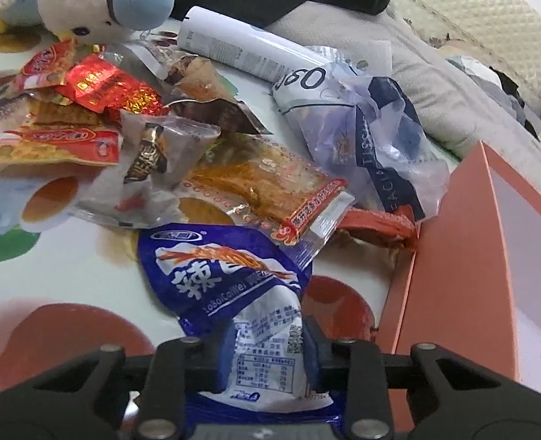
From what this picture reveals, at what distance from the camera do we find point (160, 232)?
0.21 meters

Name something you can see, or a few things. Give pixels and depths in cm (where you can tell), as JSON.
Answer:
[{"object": "white tube", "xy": [244, 46], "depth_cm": 39.1}, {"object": "orange box", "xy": [443, 248], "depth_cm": 22.7}, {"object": "blue snack packet", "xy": [229, 288]}, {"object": "clear-and-orange packet", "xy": [263, 184]}, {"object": "shiny red packet", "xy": [107, 92], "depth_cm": 27.1}, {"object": "crumpled clear bag", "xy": [370, 131]}]

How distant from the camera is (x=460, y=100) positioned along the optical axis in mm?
572

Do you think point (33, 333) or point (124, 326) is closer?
point (33, 333)

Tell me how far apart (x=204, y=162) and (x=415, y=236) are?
178mm

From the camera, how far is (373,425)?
0.182ft

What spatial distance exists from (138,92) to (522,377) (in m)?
0.45

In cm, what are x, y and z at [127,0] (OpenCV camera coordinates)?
(-13.1, -20.7, 27.4)

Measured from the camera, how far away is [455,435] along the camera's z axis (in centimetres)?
4.8

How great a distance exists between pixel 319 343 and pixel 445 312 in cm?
10.6

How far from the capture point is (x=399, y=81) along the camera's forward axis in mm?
528

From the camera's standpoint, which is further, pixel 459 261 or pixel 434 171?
pixel 434 171

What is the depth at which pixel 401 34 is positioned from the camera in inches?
24.20

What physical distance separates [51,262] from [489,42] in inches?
74.25

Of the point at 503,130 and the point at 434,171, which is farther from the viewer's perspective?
the point at 503,130

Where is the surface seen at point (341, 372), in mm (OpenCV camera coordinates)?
(19, 40, 88)

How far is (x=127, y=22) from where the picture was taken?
29.7cm

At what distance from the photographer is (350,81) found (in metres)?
0.32
